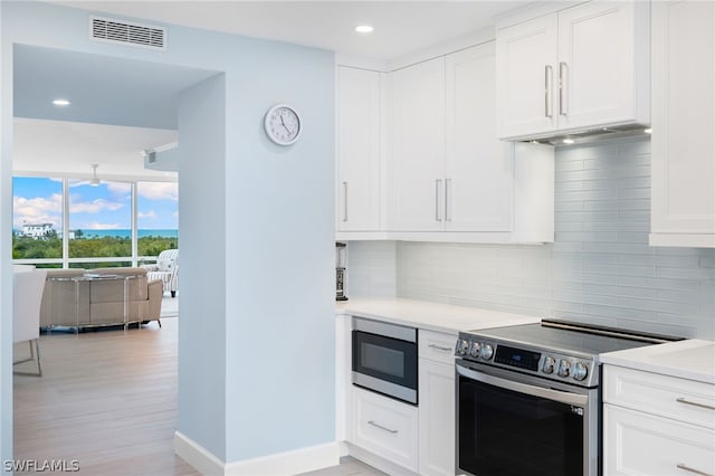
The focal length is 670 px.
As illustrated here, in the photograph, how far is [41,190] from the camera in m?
12.8

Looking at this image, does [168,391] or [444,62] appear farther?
[168,391]

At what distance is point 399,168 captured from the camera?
4258 millimetres

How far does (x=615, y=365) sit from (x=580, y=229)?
42.6 inches

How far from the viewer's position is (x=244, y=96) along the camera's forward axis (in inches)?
148

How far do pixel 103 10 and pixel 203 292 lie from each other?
64.1 inches

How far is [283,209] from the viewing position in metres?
3.92

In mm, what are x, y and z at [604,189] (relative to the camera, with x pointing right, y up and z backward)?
(1244, 244, -3359)

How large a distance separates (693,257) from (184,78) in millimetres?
2815

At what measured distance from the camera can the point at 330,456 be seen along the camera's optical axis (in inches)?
161

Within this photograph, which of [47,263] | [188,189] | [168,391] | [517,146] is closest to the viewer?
[517,146]

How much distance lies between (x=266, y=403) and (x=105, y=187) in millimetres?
11098

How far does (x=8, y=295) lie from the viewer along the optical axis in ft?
10.1

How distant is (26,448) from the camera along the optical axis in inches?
174

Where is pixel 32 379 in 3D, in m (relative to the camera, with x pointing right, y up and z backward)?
(-3.18, -1.38, -6.55)

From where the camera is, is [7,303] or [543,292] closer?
[7,303]

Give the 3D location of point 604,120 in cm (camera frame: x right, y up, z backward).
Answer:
(107, 51, -288)

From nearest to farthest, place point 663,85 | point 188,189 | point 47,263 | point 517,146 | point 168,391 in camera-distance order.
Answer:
point 663,85
point 517,146
point 188,189
point 168,391
point 47,263

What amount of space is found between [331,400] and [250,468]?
623 millimetres

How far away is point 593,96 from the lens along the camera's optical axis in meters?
2.94

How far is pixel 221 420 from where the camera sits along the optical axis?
378 cm

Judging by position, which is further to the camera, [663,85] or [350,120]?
[350,120]

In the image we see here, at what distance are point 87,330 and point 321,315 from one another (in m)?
6.84
